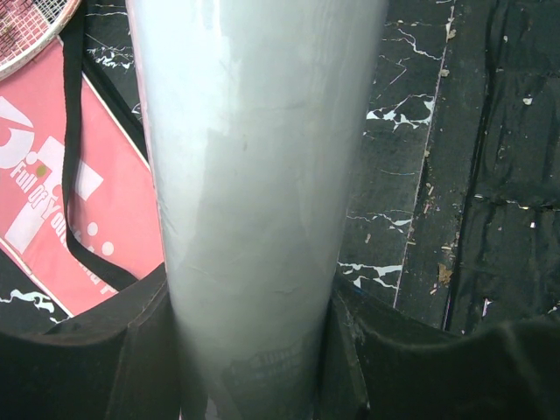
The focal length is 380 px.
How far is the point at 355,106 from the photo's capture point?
0.247 ft

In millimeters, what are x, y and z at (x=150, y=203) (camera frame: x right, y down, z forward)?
(-109, -5, 310)

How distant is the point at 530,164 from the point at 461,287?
0.324 feet

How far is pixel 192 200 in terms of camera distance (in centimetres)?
7.5

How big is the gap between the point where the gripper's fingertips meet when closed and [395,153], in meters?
0.183

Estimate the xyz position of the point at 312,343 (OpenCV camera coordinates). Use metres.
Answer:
(0.008, 0.035, 0.100)

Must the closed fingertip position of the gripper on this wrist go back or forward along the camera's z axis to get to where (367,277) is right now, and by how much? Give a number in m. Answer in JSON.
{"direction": "forward", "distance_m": 0.128}

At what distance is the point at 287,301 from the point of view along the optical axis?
87mm

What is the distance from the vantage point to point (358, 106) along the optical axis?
0.250 feet

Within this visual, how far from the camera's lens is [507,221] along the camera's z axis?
0.885 feet

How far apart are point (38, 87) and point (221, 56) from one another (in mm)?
390

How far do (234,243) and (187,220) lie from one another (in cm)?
1.1

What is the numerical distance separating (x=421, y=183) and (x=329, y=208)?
0.227m

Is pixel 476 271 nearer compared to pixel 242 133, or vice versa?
pixel 242 133

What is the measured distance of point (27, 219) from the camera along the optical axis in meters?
0.331

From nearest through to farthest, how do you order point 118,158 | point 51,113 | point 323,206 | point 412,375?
point 412,375
point 323,206
point 118,158
point 51,113

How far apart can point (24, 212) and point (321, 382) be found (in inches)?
13.24

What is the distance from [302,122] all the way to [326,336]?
0.198 ft

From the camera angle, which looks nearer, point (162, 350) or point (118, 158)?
point (162, 350)

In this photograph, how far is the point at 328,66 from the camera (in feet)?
0.219

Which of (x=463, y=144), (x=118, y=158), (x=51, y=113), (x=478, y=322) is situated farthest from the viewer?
(x=51, y=113)

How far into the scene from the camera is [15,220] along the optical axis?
33.3cm

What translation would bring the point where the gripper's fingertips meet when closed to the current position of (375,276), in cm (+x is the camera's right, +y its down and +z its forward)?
(8.0, 2.8, 12.7)

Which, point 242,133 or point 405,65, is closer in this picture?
point 242,133

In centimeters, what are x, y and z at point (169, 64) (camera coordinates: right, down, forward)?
(-2.0, -2.6, 6.6)

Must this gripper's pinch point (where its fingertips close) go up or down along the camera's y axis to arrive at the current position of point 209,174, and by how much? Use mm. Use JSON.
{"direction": "up", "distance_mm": 26}

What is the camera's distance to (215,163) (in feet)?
0.232
